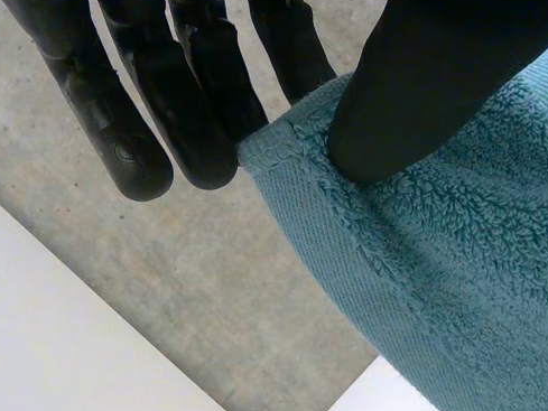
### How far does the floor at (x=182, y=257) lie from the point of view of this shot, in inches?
28.5 in

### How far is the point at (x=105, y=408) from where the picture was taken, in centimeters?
52.6 cm

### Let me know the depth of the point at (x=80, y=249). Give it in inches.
28.3 in

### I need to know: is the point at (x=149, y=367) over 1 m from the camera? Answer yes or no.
no

